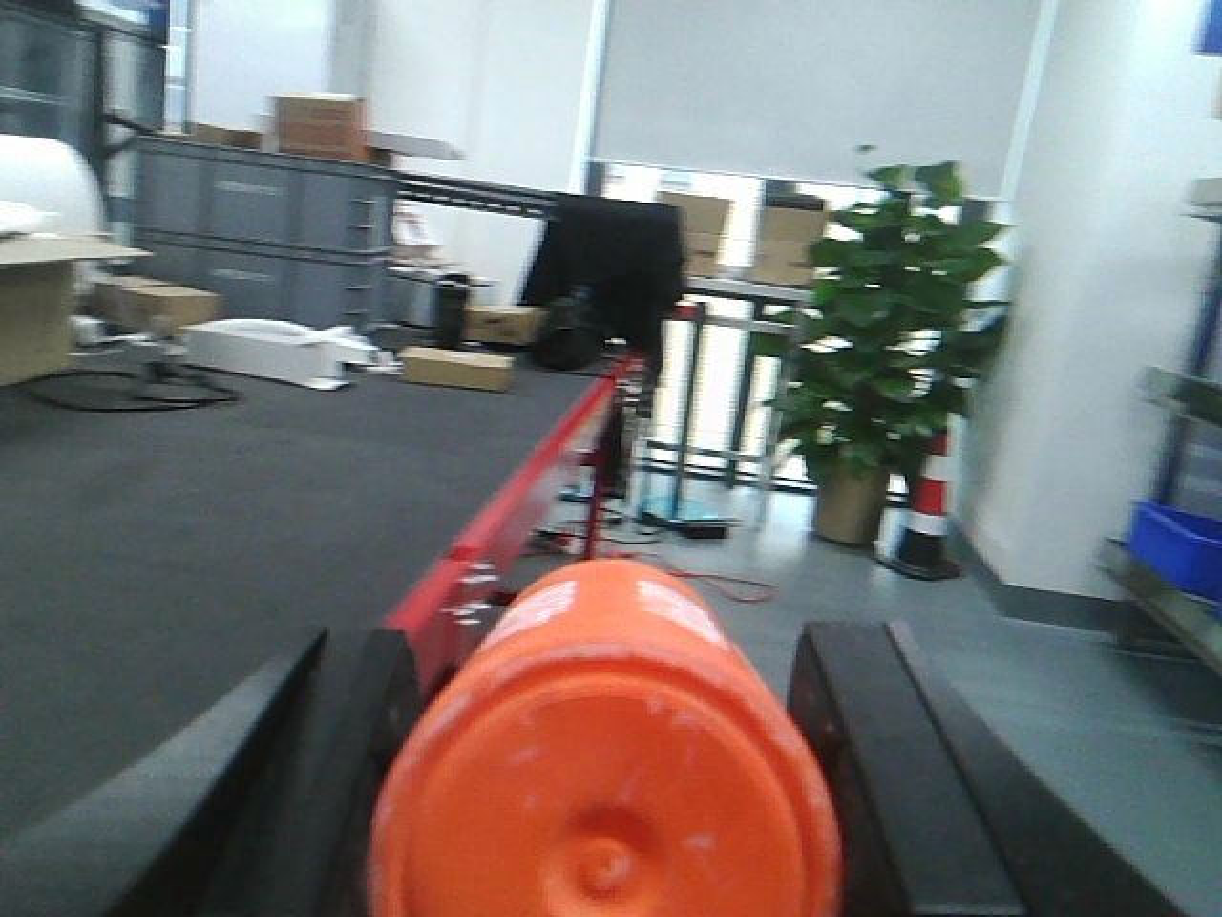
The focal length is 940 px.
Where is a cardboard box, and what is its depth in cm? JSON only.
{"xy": [426, 363], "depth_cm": 145.8}
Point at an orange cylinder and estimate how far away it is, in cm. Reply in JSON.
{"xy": [608, 765], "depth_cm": 8.8}
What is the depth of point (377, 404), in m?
1.288
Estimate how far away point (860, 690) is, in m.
0.097
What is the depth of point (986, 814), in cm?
8.0
